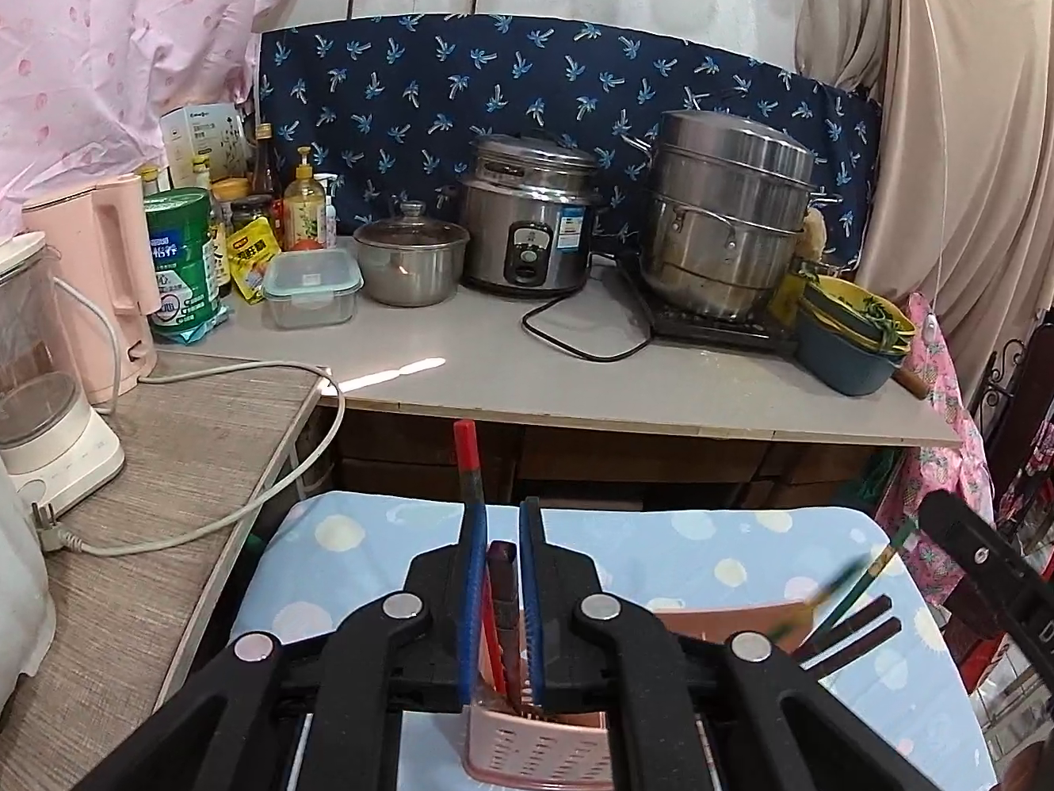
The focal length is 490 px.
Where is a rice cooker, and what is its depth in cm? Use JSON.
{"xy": [529, 197], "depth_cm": 72.2}
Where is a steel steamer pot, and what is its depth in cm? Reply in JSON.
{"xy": [727, 179], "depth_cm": 61.2}
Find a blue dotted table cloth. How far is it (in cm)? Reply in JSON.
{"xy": [714, 555], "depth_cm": 42.5}
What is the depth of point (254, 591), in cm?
34.7
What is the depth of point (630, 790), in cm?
3.9
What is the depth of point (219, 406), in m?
0.451
